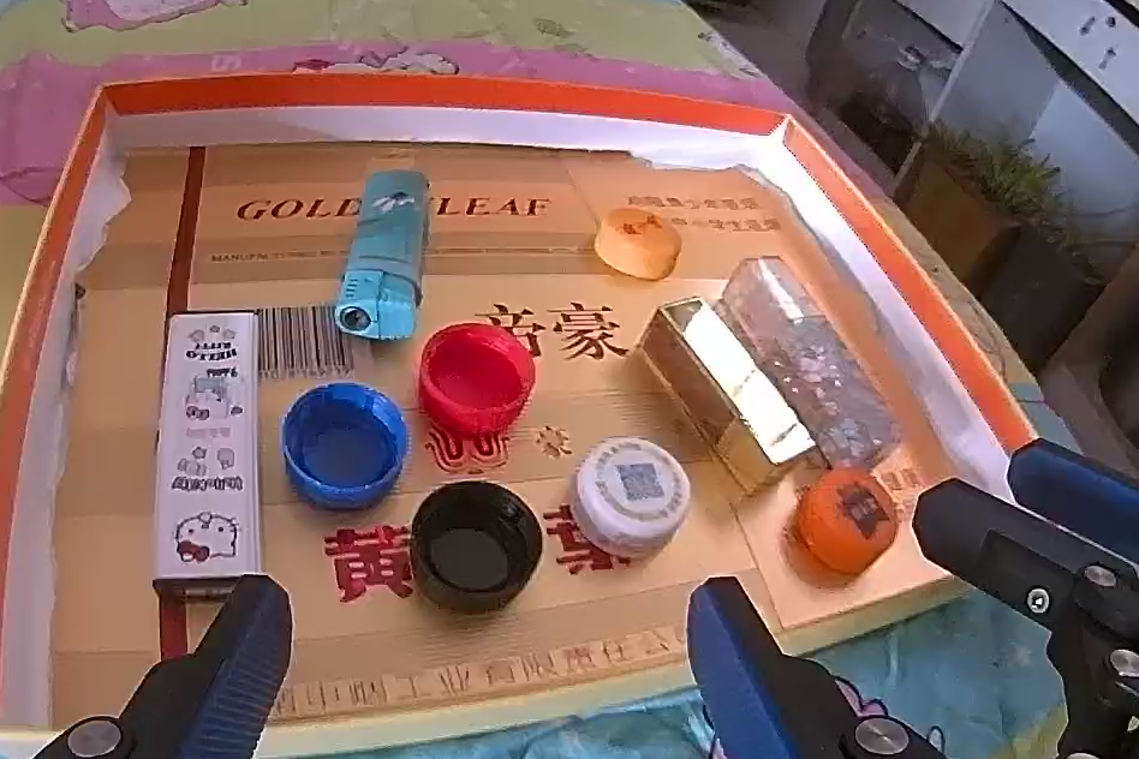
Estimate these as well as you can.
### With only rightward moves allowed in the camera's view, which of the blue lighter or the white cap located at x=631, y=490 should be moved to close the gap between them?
the blue lighter

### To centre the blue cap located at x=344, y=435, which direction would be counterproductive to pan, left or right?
right

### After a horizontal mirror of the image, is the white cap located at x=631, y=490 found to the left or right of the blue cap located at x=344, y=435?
left

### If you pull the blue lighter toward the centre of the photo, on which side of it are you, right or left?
right

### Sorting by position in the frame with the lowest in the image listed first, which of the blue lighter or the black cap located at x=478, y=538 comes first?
the black cap

